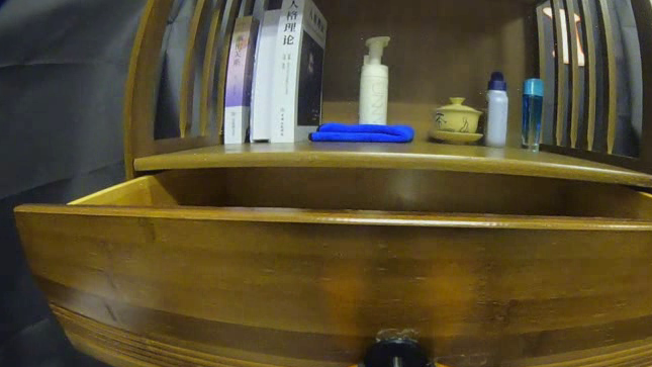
measured depth of the white pump bottle at (374, 82) (cm): 48.1
depth difference (the folded blue cloth at (361, 132) farther than the spot at pixel (188, 219)) (cm): 32.0
the small lidded cup at (457, 119) distance from viewpoint (cm): 45.2
depth at the dark round drawer knob at (394, 357) (cm): 11.6
additional distance the spot at pixel (189, 84) beyond the wooden drawer at (388, 279) (cm): 26.3
sensor-to-spot at pixel (531, 318) distance (cm): 11.2
the spot at pixel (130, 143) or the spot at pixel (479, 258) nearer camera: spot at pixel (479, 258)
